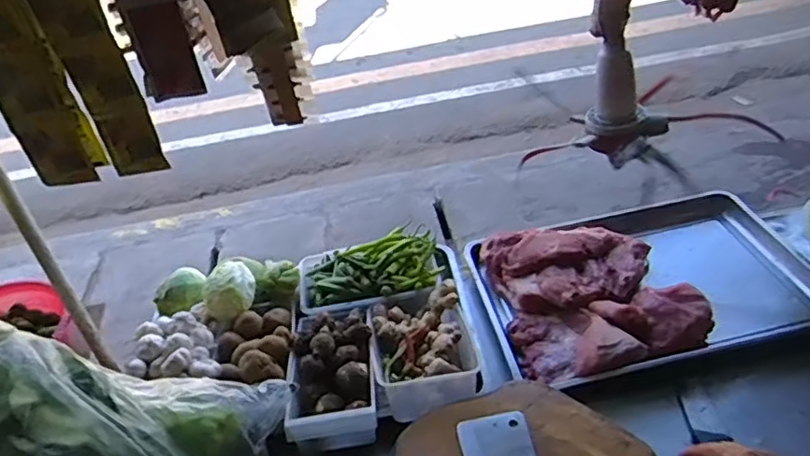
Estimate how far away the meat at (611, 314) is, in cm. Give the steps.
Endpoints: (500, 298), (707, 298)
Physical size ≈ 37.1 cm
Size in pixels = 707 - 500 = 207 px
Focal length ≈ 610 px
Distance from the camera = focal length × physical size / size in pixels = 610 × 37.1 / 207 = 109.3 cm
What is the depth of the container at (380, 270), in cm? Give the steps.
Endpoints: (300, 286), (438, 248)
Physical size ≈ 27.1 cm
Size in pixels = √((438 - 300)² + (286 - 248)²) = 143 px
Distance from the camera = focal length × physical size / size in pixels = 610 × 27.1 / 143 = 115.6 cm
